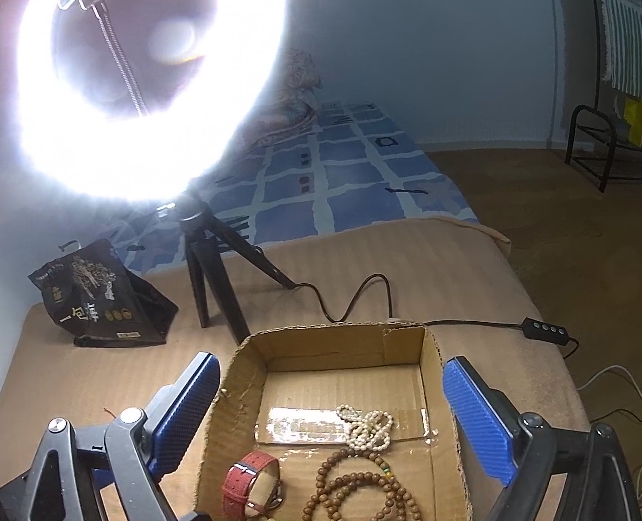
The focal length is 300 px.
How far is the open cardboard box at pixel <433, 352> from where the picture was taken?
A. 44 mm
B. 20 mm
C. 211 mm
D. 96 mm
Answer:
C.
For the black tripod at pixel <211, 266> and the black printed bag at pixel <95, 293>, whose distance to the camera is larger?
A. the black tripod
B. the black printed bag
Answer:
B.
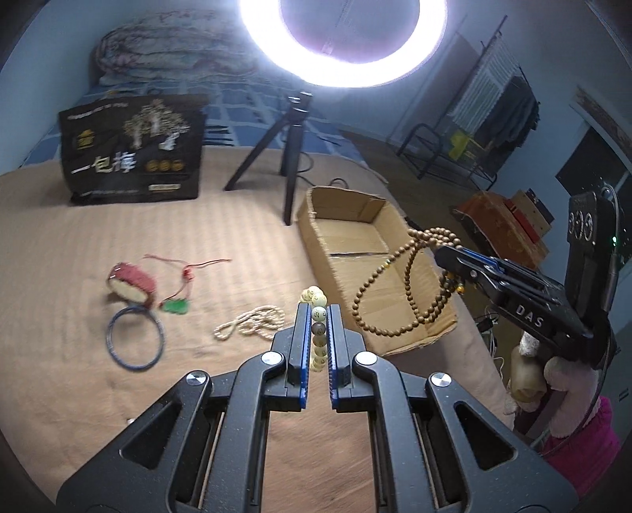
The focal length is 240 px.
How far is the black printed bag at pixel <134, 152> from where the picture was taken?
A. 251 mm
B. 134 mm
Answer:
A.
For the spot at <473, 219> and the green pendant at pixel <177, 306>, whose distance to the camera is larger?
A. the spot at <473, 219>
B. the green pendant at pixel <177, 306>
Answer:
A.
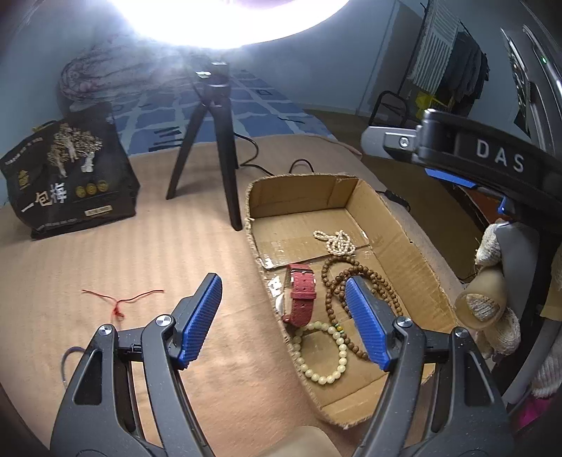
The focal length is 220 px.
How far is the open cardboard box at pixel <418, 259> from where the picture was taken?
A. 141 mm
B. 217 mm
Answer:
B.
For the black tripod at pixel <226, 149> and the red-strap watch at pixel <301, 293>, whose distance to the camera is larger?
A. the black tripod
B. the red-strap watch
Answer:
A.
